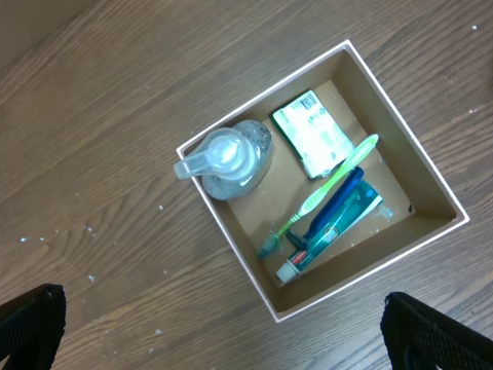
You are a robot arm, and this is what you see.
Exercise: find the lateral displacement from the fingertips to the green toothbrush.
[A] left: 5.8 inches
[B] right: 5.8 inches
[B]
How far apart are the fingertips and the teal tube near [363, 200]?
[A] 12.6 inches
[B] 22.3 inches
[A]
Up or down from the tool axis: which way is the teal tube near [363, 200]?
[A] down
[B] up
[A]
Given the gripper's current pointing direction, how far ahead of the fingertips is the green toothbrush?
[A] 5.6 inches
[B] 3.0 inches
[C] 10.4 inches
[C]
